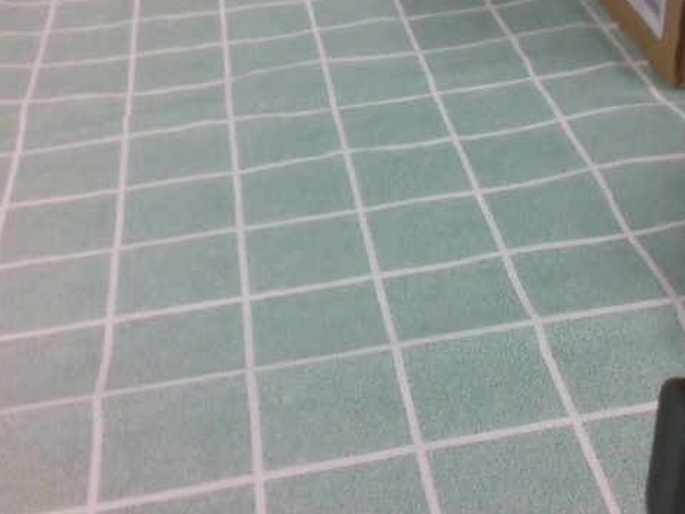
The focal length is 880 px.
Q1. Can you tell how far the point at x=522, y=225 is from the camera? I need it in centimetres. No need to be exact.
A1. 34 centimeters

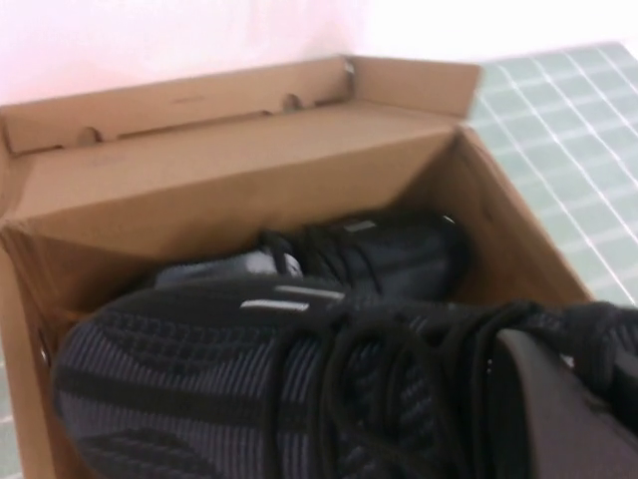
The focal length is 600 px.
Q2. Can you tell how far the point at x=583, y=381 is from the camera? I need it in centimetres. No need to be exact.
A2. 9 centimeters

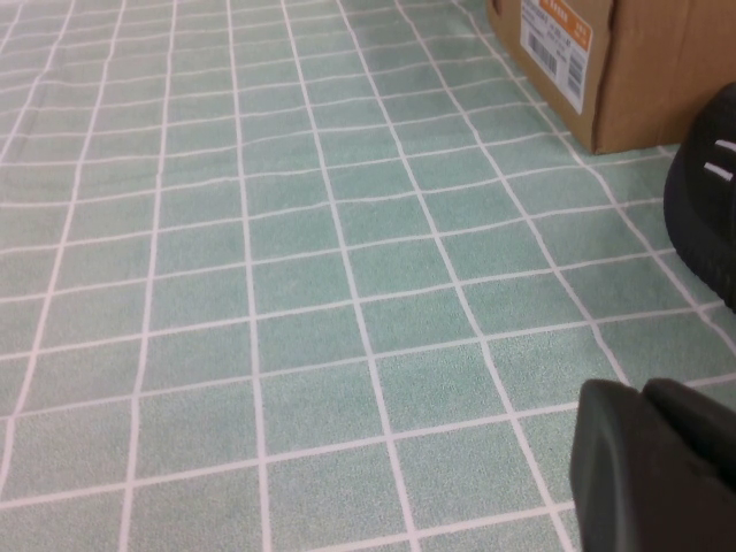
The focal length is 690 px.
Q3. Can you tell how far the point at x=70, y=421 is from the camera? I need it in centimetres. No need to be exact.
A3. 28 centimeters

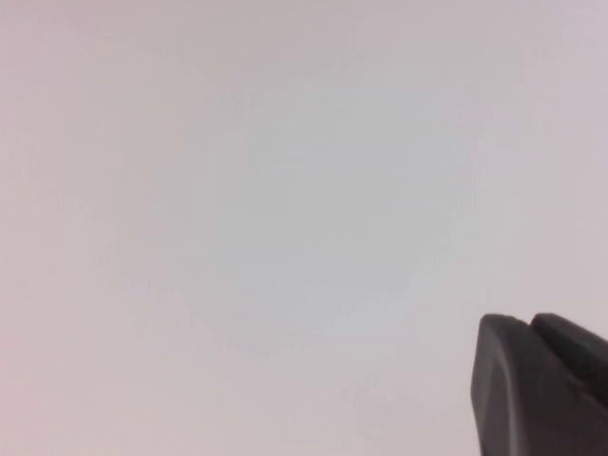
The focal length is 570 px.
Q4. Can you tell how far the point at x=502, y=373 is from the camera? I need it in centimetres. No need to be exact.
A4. 9 centimeters

